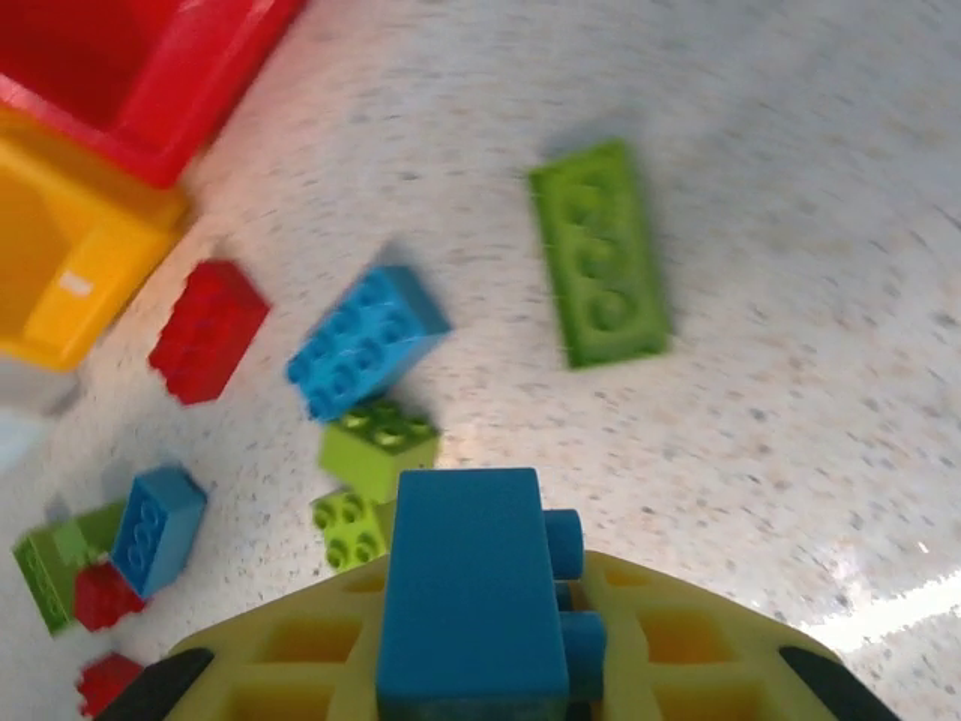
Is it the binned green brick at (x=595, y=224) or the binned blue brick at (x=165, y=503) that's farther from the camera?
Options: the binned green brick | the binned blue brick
the binned blue brick
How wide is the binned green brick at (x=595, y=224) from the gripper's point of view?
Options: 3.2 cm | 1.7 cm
3.2 cm
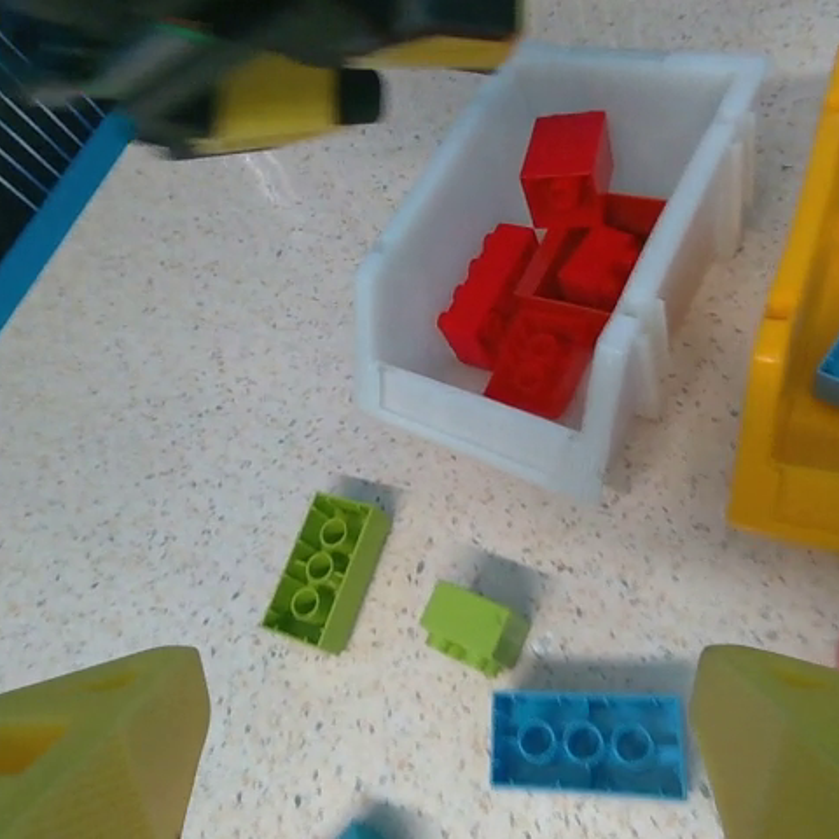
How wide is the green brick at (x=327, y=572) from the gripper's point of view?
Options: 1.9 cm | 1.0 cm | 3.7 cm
3.7 cm
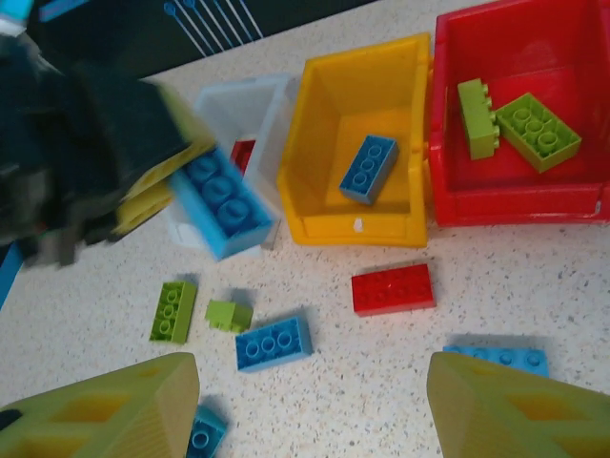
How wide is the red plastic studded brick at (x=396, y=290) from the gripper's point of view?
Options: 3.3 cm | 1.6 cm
3.3 cm
